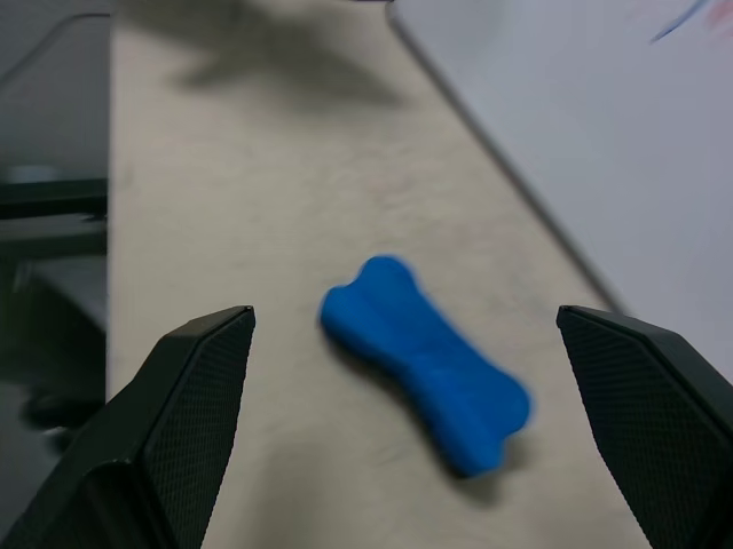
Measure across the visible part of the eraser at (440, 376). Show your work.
Actual size ≈ 7.4 cm
Edges: (351, 282), (504, 443)
Apparent size = √((504 - 351)² + (443 - 282)²) = 222 px
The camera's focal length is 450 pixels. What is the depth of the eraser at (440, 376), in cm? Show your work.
Depth = focal length × actual size / apparent size = 450 × 7.4 / 222 = 15.0 cm
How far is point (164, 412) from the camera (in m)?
0.061
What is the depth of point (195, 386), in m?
0.070
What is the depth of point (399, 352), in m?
0.154
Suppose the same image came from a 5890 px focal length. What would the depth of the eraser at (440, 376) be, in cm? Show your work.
Depth = focal length × actual size / apparent size = 5890 × 7.4 / 222 = 196.3 cm
